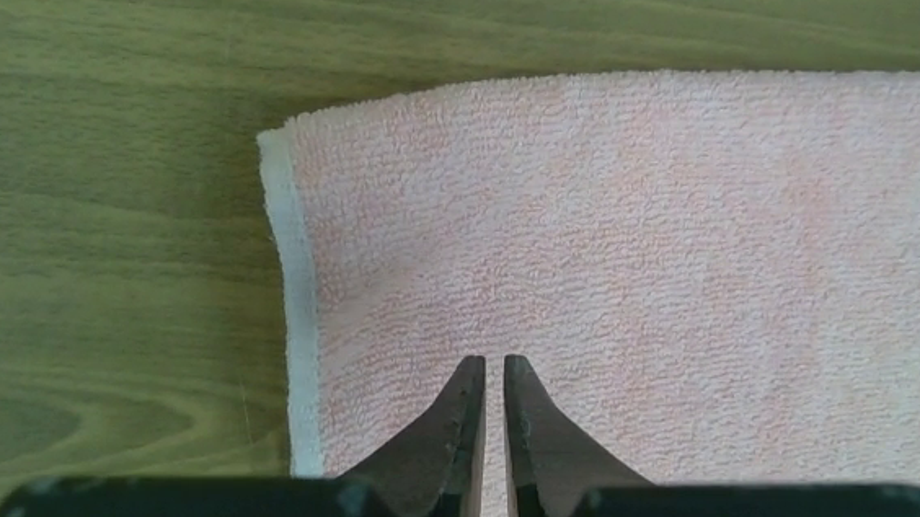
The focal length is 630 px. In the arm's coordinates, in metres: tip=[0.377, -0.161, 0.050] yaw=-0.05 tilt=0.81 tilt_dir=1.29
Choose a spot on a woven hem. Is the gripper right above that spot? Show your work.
Woven hem: at (299, 374)
Where the gripper would land: (461, 340)
Error right in the image ≈ -0.044 m
Error up in the image ≈ -0.007 m
Image right, in the arm's axes = (cos(yaw), sin(yaw)) = (cos(-0.05), sin(-0.05)) = (0.999, -0.050)
Image up, in the arm's axes = (-sin(yaw), cos(yaw)) = (0.050, 0.999)
Move = error right × image right + error up × image up = -0.044 × (0.999, -0.050) + (-0.007) × (0.050, 0.999) = (-0.044, -0.005) m
Target = tip + move = (0.377, -0.161) + (-0.044, -0.005) = (0.333, -0.166) m
Distance to move = √((-0.044)² + (-0.005)²) = 0.044 m
Lined up (within 0.02 m)? 0.044 ≥ 0.02, so no
